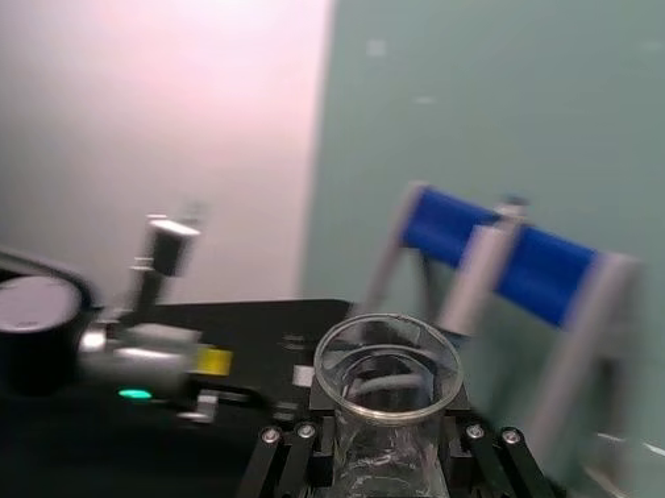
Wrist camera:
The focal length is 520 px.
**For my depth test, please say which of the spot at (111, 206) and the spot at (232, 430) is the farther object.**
The spot at (111, 206)

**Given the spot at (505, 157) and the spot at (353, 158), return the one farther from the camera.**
The spot at (353, 158)

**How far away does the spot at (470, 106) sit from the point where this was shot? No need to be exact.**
663 mm

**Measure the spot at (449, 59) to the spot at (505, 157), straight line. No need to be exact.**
185 mm

